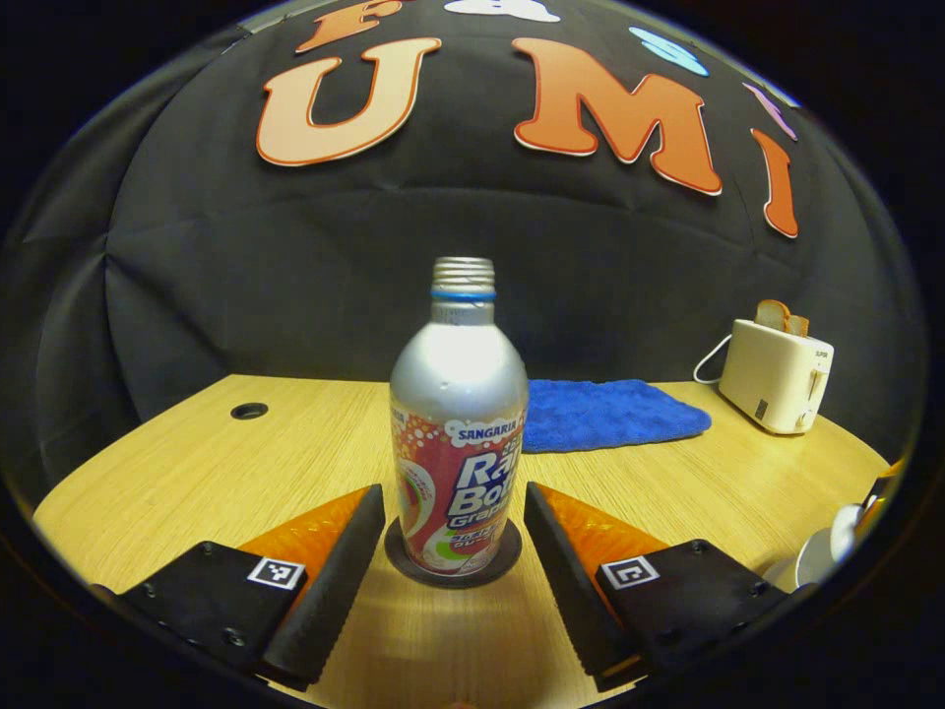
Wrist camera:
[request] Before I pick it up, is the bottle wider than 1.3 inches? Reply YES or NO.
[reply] YES
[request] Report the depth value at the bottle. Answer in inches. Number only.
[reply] 4.4
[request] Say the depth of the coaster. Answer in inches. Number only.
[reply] 5.8
